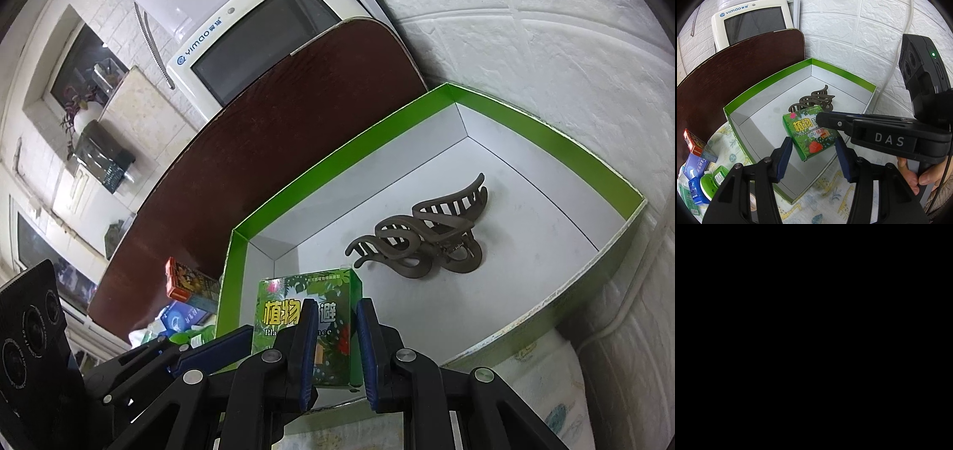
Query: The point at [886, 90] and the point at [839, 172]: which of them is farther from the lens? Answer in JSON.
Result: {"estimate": "point at [886, 90]"}
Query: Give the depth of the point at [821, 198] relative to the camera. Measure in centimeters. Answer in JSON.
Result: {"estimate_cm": 12.6}
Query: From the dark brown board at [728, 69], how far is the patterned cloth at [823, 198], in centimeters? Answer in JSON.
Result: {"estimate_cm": 28.2}
